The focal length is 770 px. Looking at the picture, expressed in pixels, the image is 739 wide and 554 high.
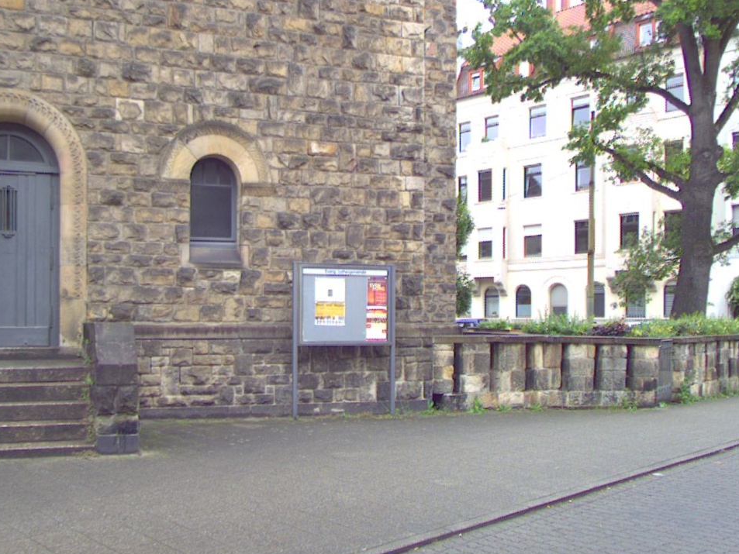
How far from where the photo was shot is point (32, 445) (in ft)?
22.9

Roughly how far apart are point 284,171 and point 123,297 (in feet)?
8.83

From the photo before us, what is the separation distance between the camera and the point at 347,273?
1036 cm

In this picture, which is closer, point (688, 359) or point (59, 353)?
point (59, 353)

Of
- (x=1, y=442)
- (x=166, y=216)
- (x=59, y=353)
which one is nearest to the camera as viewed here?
(x=1, y=442)

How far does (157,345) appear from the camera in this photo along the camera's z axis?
949cm

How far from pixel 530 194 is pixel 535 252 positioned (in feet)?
11.6

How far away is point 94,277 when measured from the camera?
9283mm

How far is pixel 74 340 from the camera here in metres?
9.21

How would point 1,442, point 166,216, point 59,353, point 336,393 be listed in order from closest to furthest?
point 1,442
point 59,353
point 166,216
point 336,393

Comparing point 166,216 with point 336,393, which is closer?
point 166,216

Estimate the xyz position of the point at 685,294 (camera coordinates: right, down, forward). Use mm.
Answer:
(10366, 612, 26974)

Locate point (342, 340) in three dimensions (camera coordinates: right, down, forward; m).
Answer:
(-0.37, 0.82, 10.23)

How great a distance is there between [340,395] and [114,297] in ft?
10.8

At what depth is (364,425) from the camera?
30.7ft

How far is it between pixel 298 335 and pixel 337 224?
166cm

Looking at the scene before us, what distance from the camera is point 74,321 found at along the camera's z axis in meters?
9.20

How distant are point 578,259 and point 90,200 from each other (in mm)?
41376

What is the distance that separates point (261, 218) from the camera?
10238mm

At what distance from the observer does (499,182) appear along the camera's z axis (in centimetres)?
5043

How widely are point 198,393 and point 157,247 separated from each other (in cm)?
189

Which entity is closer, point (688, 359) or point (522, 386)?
point (522, 386)

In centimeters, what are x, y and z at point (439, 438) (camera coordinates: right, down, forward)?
(76, 173, 863)
